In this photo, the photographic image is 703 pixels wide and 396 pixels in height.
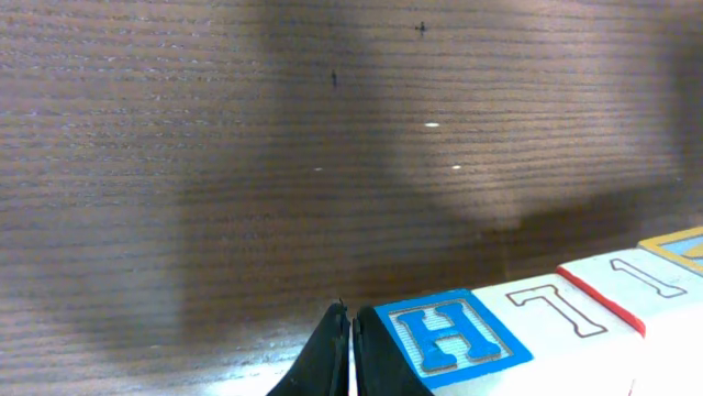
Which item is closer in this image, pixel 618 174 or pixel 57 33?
pixel 57 33

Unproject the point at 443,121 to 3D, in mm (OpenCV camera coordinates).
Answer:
(33, -28, 129)

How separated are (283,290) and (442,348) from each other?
0.05 meters

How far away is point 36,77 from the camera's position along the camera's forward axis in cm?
10.2

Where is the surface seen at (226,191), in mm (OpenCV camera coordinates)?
(-40, -2, 113)

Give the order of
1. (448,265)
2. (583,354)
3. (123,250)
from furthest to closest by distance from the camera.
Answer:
(448,265)
(123,250)
(583,354)

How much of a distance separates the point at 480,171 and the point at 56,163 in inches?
5.38

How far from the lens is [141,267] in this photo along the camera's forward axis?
0.11 m

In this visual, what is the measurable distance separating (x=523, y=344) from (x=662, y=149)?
0.12m

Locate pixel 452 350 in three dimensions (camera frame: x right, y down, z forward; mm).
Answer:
(24, 37, 86)

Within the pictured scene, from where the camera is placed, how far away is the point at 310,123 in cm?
11.9

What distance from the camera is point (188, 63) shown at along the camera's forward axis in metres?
0.11

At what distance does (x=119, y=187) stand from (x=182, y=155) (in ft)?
0.07

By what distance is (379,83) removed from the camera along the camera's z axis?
0.12 m

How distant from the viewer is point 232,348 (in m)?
0.11

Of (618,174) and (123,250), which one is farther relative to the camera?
(618,174)

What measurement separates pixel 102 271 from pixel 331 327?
74 mm

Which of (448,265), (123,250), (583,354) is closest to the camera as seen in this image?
(583,354)

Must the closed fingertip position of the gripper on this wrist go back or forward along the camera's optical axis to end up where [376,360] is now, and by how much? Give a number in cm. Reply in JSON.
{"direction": "back", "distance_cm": 3.1}

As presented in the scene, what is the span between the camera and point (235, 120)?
0.11 meters

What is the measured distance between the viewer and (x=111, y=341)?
0.10 m

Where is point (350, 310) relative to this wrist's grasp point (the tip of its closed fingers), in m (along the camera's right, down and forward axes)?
(0.000, 0.004, 0.025)

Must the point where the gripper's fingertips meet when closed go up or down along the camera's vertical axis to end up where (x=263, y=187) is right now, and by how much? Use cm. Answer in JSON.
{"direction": "up", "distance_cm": 3.7}

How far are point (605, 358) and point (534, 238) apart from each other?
0.179ft

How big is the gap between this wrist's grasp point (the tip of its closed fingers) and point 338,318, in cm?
1.2

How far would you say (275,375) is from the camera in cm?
11.5

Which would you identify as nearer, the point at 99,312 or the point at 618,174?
the point at 99,312
